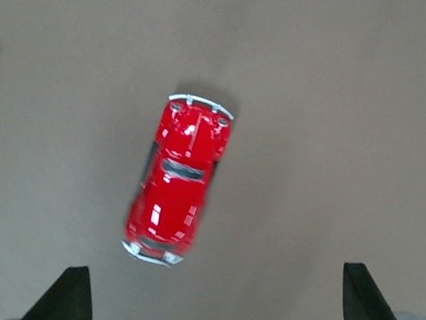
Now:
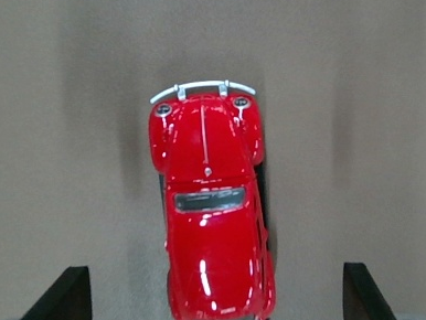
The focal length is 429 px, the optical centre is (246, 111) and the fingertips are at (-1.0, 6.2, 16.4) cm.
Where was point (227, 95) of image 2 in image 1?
[216, 113]
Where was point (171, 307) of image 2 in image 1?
[129, 224]
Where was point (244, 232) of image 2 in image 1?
[191, 197]
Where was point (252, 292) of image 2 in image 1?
[179, 234]
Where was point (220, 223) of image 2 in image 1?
[180, 186]
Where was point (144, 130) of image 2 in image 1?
[156, 112]
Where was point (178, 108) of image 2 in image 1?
[184, 109]
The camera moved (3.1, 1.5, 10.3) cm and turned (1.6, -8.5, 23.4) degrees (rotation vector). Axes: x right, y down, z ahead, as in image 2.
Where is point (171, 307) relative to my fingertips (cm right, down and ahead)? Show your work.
In image 1: (129, 224)
Lens distortion: small
Corrected for the turn = (129, 224) rotated by (-1.6, 8.5, -23.4) degrees = (248, 258)
Parallax in x = 248 - 171 = 77 px
Pixels from centre = 248 - 246 = 2 px
Depth = (focal length * move right - pixels from centre * move ahead) / parallax = (429 * 3.1 - 2 * 10.3) / 77 = (1329.9 - 20.6) / 77 = 1309.3 / 77 = 17.0 cm
Right of the camera = (x - centre x) * depth / focal length = (171 - 246) * 17.0 / 429 = -3.0 cm
Down from the camera = (y - centre y) * depth / focal length = (307 - 111) * 17.0 / 429 = 7.8 cm
From the fingertips = (right, down, depth) - fingertips = (-3.0, 7.8, 17.0) - (-1.0, 6.2, 16.4) = (-2.0, 1.6, 0.6) cm
Between the fingers? maybe
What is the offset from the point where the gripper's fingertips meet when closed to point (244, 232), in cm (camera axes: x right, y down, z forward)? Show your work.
In image 1: (191, 197)
Lens distortion: small
Corrected for the turn = (191, 197) rotated by (-1.6, 8.5, -23.4) degrees = (294, 211)
Parallax in x = 294 - 244 = 50 px
Pixels from centre = 294 - 246 = 48 px
Depth = (focal length * move right - pixels from centre * move ahead) / parallax = (429 * 3.1 - 48 * 10.3) / 50 = (1329.9 - 494.4) / 50 = 835.5 / 50 = 16.7 cm
Right of the camera = (x - centre x) * depth / focal length = (244 - 246) * 16.7 / 429 = -0.1 cm
Down from the camera = (y - centre y) * depth / focal length = (232 - 111) * 16.7 / 429 = 4.7 cm
From the fingertips = (right, down, depth) - fingertips = (-0.1, 4.7, 16.7) - (-1.0, 6.2, 16.4) = (0.9, -1.5, 0.3) cm
Between the fingers? maybe
